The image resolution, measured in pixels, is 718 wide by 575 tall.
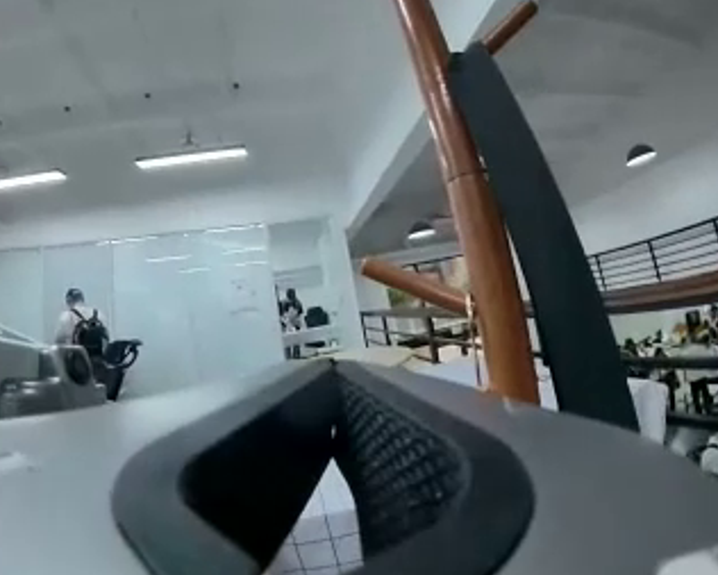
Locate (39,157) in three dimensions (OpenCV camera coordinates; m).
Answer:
(-4.504, -1.532, 3.441)

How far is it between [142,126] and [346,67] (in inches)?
104.59

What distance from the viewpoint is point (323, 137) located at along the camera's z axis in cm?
435.8

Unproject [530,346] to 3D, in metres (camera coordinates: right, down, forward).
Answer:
(0.108, 0.041, 0.213)

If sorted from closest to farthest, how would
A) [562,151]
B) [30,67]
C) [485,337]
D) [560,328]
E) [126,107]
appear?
1. [560,328]
2. [485,337]
3. [30,67]
4. [126,107]
5. [562,151]

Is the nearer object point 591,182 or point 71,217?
point 71,217

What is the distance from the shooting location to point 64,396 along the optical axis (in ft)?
0.437

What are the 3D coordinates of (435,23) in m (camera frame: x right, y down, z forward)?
(0.065, -0.205, 0.217)

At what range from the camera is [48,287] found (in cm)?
366.4

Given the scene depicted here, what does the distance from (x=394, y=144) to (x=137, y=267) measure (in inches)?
140.50

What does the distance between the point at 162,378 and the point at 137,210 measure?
7.239ft

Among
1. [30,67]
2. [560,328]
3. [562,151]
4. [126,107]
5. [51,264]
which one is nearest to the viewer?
[560,328]

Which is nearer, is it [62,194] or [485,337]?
[485,337]

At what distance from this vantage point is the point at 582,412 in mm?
171

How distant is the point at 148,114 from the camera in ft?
10.703

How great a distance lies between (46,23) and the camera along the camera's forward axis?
167.2 cm

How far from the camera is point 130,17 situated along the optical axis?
1.926 m

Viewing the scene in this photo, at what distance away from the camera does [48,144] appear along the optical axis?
3276 millimetres

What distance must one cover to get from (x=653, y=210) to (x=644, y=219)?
0.780 ft

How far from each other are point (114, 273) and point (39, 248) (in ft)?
4.250

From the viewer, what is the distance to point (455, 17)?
1248mm

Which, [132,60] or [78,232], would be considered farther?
[78,232]

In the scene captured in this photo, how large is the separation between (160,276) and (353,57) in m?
3.508
